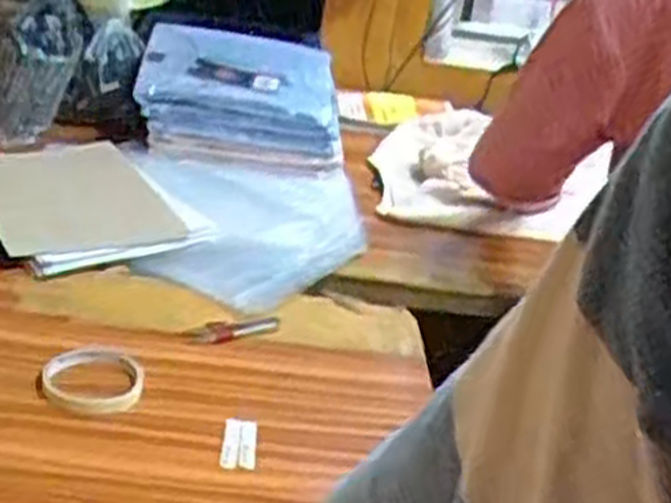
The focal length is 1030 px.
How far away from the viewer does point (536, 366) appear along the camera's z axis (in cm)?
30.1

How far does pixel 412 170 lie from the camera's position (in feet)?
4.608

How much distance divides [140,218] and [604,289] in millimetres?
1278

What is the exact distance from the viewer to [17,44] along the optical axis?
122.2cm

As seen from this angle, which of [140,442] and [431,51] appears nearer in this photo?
[140,442]

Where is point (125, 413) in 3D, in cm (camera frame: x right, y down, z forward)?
(-17.5, 13.5, 84.5)

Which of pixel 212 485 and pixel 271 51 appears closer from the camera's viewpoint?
pixel 212 485

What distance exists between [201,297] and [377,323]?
0.607ft

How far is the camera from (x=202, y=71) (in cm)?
133.3

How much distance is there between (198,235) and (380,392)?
29.7 centimetres

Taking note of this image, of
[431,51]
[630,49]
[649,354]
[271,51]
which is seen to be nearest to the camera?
[649,354]

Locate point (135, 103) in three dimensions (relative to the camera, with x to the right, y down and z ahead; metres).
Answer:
(-0.259, -0.192, 1.323)

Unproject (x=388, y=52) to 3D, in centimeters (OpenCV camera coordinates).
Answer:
(8.2, -31.0, 162.2)

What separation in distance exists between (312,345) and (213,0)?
2.560ft

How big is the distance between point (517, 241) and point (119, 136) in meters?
0.507

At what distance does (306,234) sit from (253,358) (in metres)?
0.241

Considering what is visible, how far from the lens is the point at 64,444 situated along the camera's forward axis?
0.802 metres

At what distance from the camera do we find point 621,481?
0.277m

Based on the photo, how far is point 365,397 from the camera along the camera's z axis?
3.052ft

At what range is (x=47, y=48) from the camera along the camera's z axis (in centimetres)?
129.8

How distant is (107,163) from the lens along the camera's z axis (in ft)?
4.318

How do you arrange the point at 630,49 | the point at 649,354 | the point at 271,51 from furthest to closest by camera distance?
the point at 271,51
the point at 630,49
the point at 649,354
